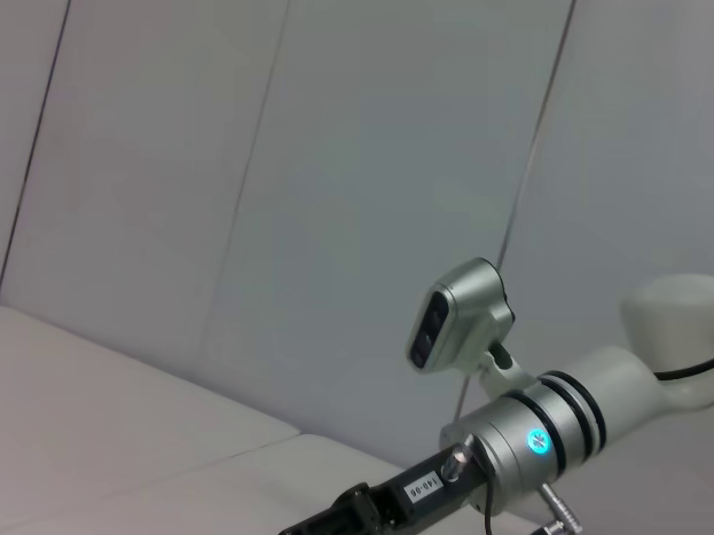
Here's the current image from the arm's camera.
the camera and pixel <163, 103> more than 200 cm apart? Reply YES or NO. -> NO
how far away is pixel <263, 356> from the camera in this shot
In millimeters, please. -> 972 mm
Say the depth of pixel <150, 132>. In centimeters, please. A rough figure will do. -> 106 cm
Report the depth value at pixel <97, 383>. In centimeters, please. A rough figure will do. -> 88 cm
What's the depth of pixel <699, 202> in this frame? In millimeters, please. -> 764 mm
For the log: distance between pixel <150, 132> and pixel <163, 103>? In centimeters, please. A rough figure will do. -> 5 cm
